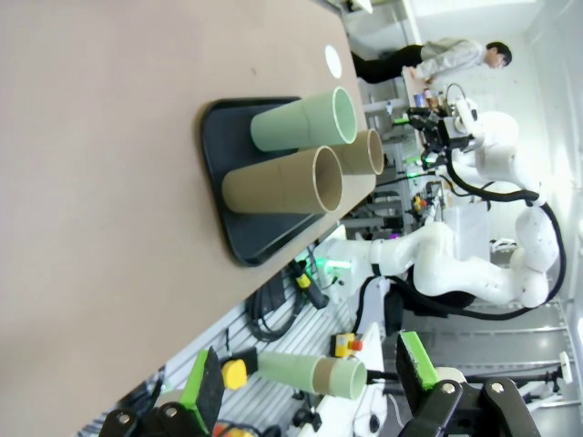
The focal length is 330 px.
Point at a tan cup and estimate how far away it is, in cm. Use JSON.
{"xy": [301, 182], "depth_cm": 39.2}
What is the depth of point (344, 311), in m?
1.179
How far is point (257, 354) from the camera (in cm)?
72.9
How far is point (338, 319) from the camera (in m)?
1.128
